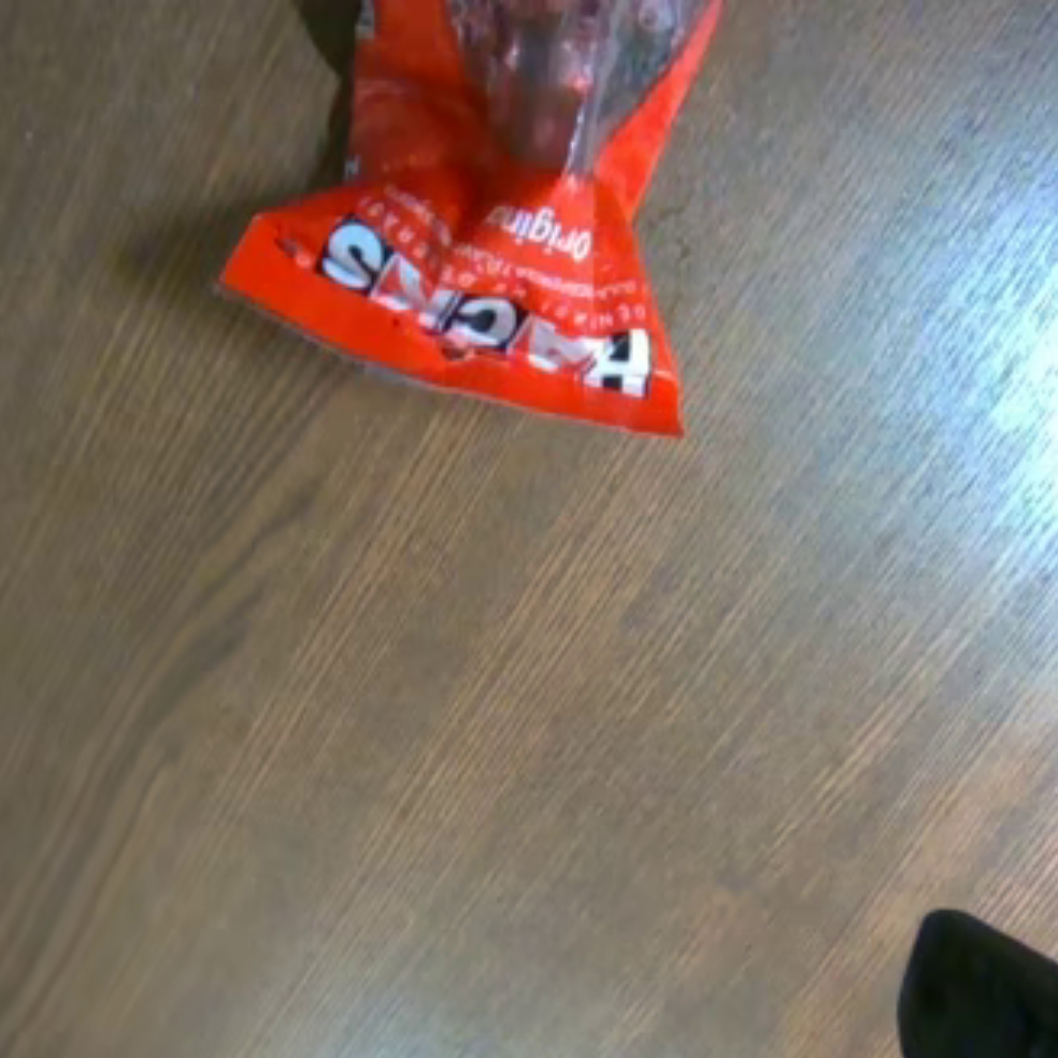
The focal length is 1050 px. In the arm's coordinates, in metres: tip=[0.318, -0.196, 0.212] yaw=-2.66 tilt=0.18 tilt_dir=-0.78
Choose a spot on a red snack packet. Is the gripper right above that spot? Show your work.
Red snack packet: pixel (453, 269)
Going straight down, the gripper lands at: (443, 506)
Offset right in the image ~ 0.002 m
Offset up in the image ~ 0.066 m
Image right, in the arm's axes = (cos(yaw), sin(yaw)) = (cos(-2.66), sin(-2.66)) = (-0.886, -0.463)
Image up, in the arm's axes = (-sin(yaw), cos(yaw)) = (0.463, -0.886)
Move = offset right * image right + offset up * image up = 0.002 * (-0.886, -0.463) + 0.066 * (0.463, -0.886) = (0.029, -0.059) m
New position = tip + move = (0.318, -0.196) + (0.029, -0.059) = (0.347, -0.255) m
Distance to move = sqrt(0.029**2 + (-0.059)**2) = 0.066 m
Lined up (within 0.02 m)? 0.066 >= 0.02, so no
